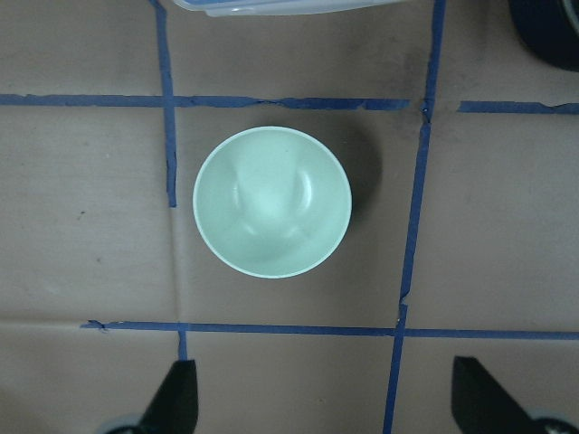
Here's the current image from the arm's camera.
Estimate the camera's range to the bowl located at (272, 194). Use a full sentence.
The distance between the lens and the bowl is 378 mm.

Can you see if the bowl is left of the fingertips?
yep

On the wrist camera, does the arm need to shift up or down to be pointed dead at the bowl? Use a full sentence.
From the wrist cam's viewpoint, getting the tool on the bowl means going up.

